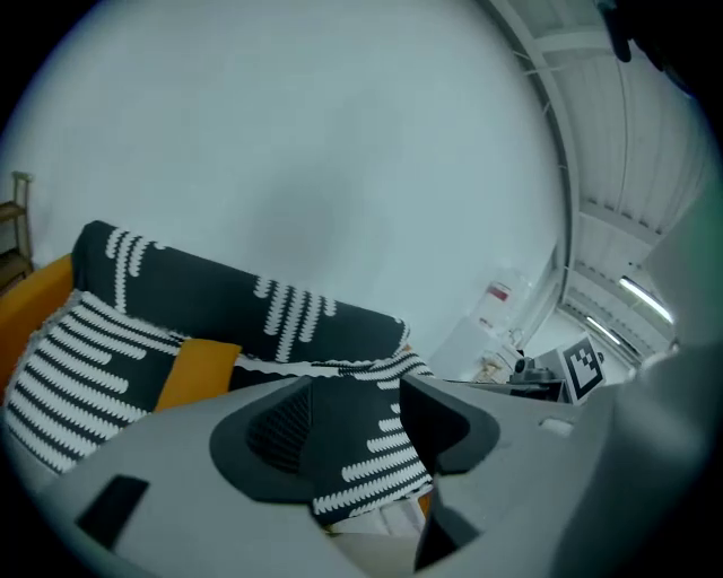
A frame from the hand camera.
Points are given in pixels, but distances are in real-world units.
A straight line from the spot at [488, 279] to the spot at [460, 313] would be 32.4 centimeters long.
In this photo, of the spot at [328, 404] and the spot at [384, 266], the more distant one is the spot at [384, 266].
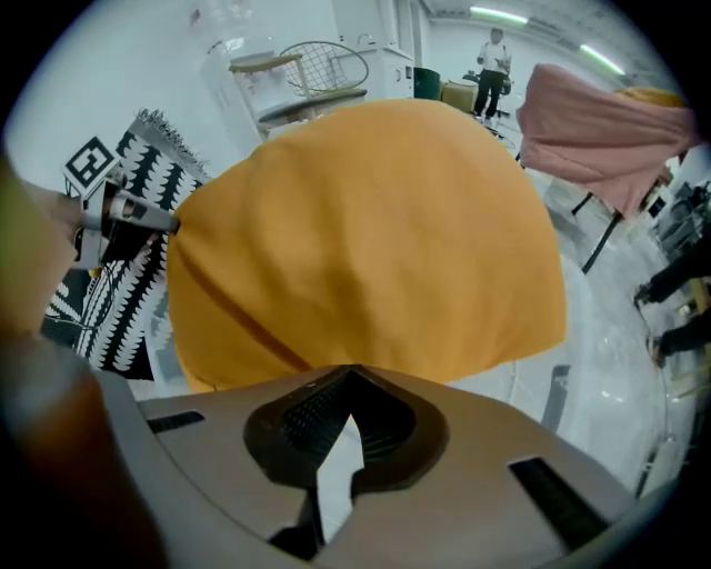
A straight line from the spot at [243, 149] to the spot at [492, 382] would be 144.0 centimeters long.
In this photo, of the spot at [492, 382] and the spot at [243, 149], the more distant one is the spot at [243, 149].
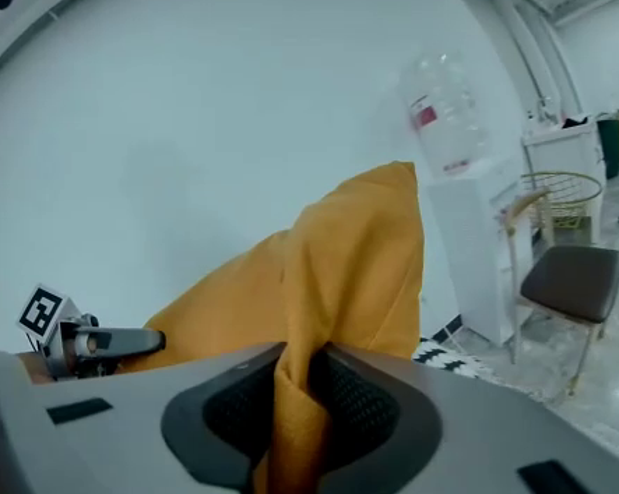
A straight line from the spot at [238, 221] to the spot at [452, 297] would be 110.4 centimeters long.
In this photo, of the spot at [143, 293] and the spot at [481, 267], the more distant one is the spot at [481, 267].
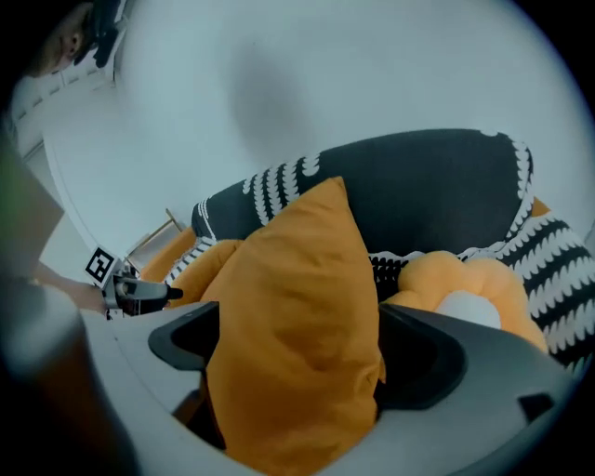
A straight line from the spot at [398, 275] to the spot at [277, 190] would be 37.1 centimeters long.
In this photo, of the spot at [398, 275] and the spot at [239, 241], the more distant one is the spot at [239, 241].
